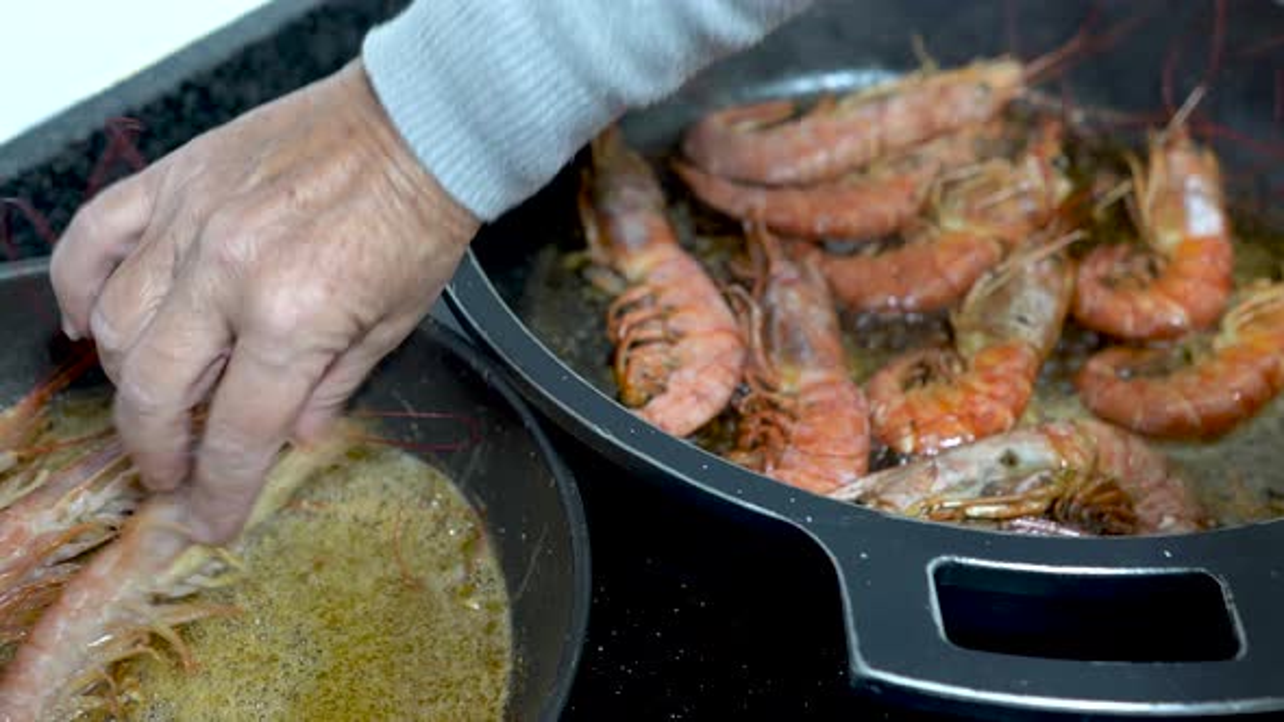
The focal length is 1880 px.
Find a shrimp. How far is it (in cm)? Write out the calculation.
Position in the image: (1043, 481)
Endpoints: (834, 490), (1187, 486)
Size in the image = √((1187 − 834)² + (490 − 486)²) = 353 px
True size ≈ 12.0 cm
Distance from the camera = focal length × true size / size in the image = 1880 × 12.0 / 353 = 63.9 cm
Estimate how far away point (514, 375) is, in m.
0.550
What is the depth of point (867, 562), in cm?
50.2
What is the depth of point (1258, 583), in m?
0.498
